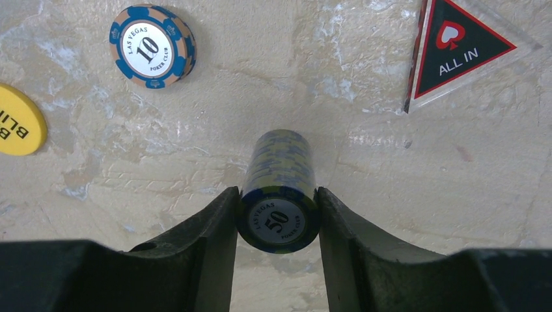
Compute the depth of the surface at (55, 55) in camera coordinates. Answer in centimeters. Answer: I'd say 17 cm.
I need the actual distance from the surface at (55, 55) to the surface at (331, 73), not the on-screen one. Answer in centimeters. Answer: Estimated: 17 cm.
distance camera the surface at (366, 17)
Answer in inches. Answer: Close to 6 in.
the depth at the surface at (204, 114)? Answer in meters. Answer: The camera is 0.18 m from the surface at (204, 114).
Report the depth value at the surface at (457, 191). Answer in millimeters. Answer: About 191 mm.
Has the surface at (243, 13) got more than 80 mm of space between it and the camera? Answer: yes
